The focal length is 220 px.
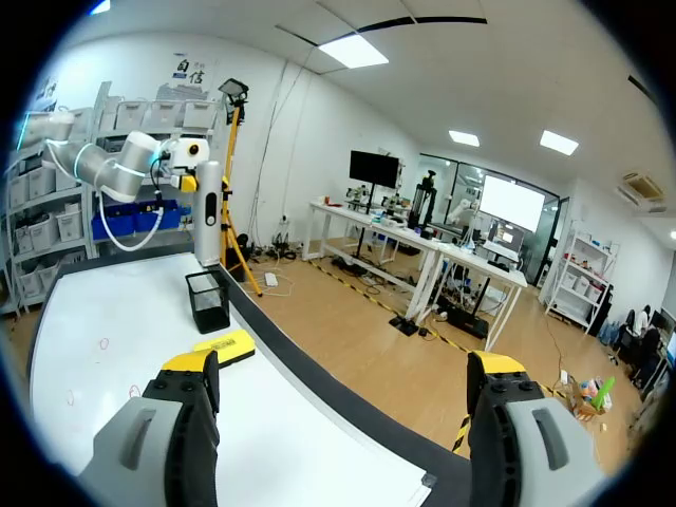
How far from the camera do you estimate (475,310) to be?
1.989m

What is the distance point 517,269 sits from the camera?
5.169 feet

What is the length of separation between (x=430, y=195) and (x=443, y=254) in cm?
289.8

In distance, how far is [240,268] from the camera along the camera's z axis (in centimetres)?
210.8

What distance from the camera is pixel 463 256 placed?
5.248 ft

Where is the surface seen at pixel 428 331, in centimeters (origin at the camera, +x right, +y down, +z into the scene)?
(76.6, 65.6, 183.5)

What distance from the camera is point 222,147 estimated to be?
6.334 ft

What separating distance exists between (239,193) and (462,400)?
2.966m

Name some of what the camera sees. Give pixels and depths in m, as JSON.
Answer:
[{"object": "probe", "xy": [210, 212], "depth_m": 0.322}]

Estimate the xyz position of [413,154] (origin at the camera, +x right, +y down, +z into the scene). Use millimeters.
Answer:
(1809, -2677, 5112)

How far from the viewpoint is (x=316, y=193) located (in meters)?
3.310

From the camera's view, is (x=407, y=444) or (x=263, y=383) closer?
(x=407, y=444)

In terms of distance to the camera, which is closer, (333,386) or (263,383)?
(263,383)

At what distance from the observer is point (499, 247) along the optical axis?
1.637 m

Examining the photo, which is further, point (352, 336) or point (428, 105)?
point (428, 105)

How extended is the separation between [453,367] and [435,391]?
13.19 inches

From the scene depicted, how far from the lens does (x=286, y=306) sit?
183.1 centimetres

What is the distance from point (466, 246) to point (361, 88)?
3.040 metres
